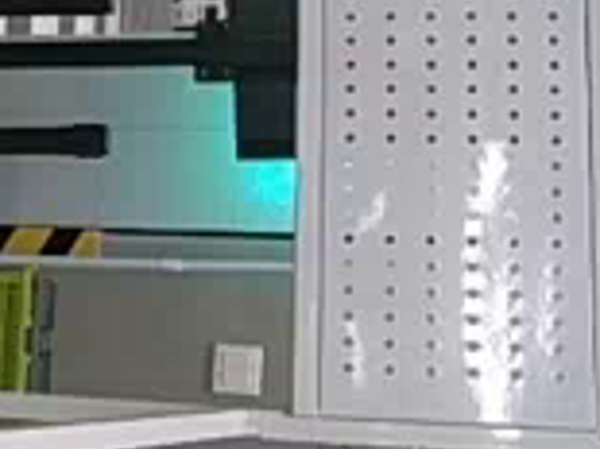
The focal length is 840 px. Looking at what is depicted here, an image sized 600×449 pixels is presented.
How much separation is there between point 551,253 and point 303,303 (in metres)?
0.152

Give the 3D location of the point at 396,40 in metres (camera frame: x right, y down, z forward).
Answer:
(0.059, -0.119, 0.562)

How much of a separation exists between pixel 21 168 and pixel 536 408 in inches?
75.37

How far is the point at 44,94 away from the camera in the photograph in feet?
7.353

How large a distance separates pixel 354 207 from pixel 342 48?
0.340ft

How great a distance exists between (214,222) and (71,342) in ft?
1.621

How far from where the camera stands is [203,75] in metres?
1.493

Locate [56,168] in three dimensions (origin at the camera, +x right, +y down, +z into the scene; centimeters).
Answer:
(-66.4, -15.3, 221.9)

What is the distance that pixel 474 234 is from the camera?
21.75 inches

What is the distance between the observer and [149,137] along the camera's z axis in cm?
224.0

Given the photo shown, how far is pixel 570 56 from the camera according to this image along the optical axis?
0.568m

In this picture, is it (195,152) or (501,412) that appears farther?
(195,152)

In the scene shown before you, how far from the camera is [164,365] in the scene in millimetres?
2162

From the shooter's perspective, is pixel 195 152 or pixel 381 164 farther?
pixel 195 152

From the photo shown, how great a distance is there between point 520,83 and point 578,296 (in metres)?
0.135

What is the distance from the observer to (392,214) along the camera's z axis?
55.0 centimetres

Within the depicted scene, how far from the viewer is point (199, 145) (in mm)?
2243

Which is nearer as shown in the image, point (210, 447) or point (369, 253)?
point (369, 253)

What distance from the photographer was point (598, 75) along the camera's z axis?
0.568m

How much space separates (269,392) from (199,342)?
8.42 inches

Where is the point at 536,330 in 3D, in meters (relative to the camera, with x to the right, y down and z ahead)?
(0.137, 0.064, 0.550)
